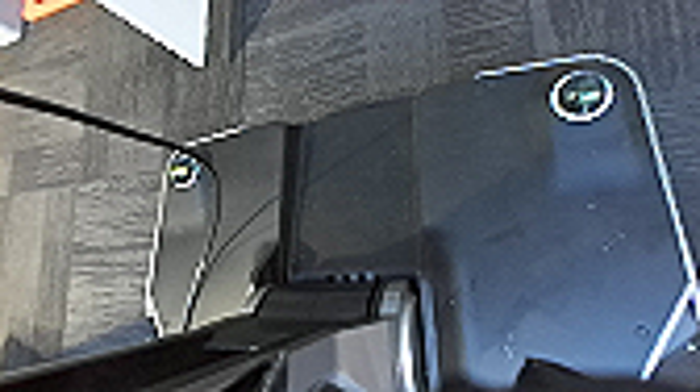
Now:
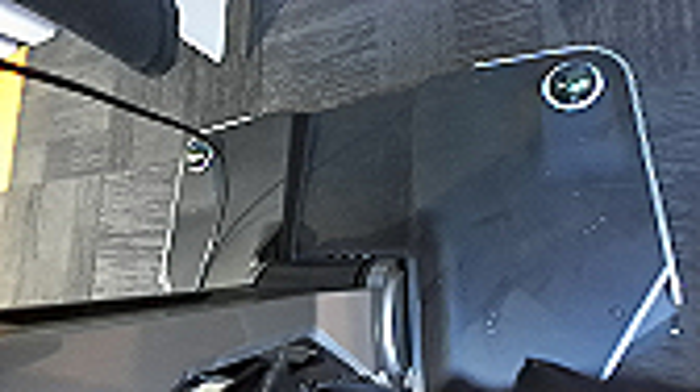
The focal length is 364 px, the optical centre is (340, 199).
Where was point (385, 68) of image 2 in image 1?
[376, 74]
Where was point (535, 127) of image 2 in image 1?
[545, 138]
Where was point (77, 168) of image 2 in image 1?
[46, 180]
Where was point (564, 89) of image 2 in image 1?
[573, 100]
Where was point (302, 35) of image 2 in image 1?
[287, 39]
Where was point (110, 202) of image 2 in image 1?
[84, 215]
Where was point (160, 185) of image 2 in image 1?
[139, 196]
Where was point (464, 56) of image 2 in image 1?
[457, 62]
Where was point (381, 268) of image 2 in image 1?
[393, 294]
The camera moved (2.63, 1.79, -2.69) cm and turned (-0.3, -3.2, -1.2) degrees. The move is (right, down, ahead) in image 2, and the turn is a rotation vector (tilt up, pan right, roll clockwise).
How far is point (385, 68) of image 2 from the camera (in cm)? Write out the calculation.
In image 1: (376, 74)
Lens distortion: small
Corrected for the turn = (376, 74) rotated by (0.3, 3.2, 1.2) degrees = (399, 72)
Shift in x = 399 - 385 = 14 px
Pixels from centre = 399 - 340 = 59 px
Depth = (focal length · move right - pixels from centre · move ahead) / shift = (364 · 2.63 - 59 · (-2.69)) / 14 = (957.32 - (-158.71)) / 14 = 1116.03 / 14 = 79.7 cm
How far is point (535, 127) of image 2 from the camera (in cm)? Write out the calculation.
In image 1: (545, 138)
Lens distortion: small
Corrected for the turn = (545, 138) rotated by (0.3, 3.2, 1.2) degrees = (574, 139)
Shift in x = 574 - 535 = 39 px
Pixels from centre = 574 - 340 = 234 px
Depth = (focal length · move right - pixels from centre · move ahead) / shift = (364 · 2.63 - 234 · (-2.69)) / 39 = (957.32 - (-629.46)) / 39 = 1586.78 / 39 = 40.7 cm
